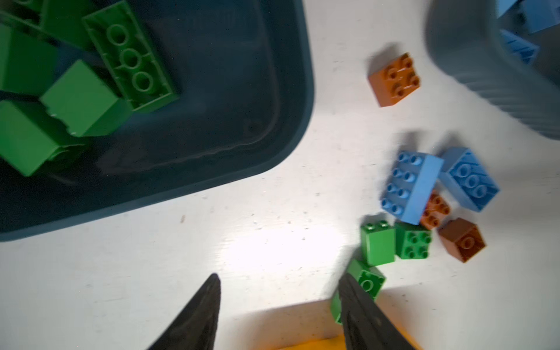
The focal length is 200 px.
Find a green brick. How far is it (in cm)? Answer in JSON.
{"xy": [378, 234], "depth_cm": 20.7}
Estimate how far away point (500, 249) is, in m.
0.252
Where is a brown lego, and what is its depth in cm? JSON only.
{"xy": [395, 80], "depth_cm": 17.7}
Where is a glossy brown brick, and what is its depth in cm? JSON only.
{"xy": [438, 209], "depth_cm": 20.6}
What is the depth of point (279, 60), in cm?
16.3
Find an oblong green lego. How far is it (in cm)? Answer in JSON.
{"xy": [123, 44], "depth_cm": 14.0}
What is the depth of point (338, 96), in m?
0.192
